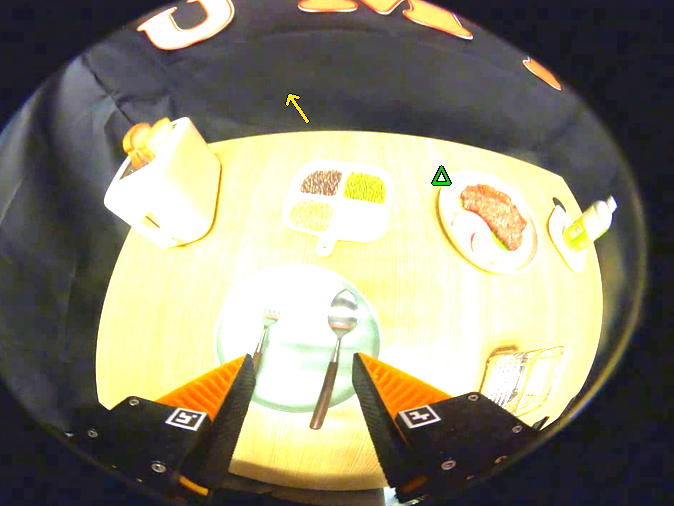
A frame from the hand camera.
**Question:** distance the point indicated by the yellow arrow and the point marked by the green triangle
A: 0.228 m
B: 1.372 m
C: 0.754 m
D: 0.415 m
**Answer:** D

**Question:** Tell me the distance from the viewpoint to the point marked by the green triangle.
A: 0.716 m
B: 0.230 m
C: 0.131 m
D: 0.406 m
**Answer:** D

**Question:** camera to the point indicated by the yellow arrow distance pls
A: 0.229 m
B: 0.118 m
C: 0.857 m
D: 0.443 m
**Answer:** D

